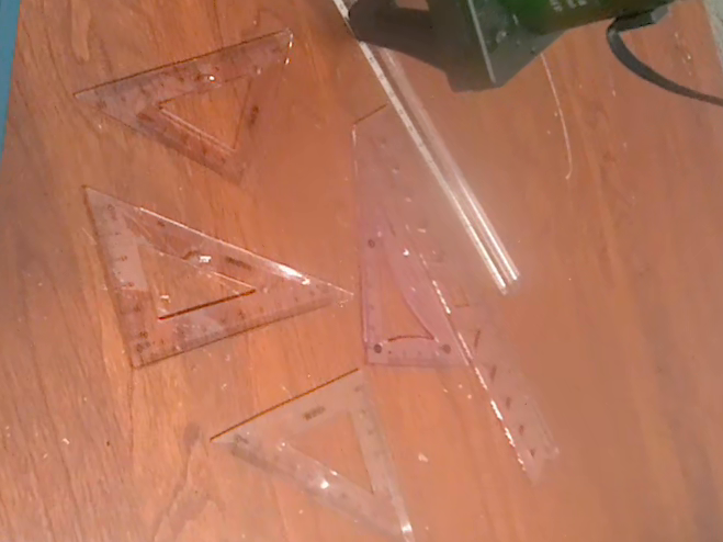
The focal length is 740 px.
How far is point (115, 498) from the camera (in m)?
0.282
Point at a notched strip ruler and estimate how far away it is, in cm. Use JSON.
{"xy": [382, 142], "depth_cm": 38.5}
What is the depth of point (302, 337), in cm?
33.9
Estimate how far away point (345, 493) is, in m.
0.337
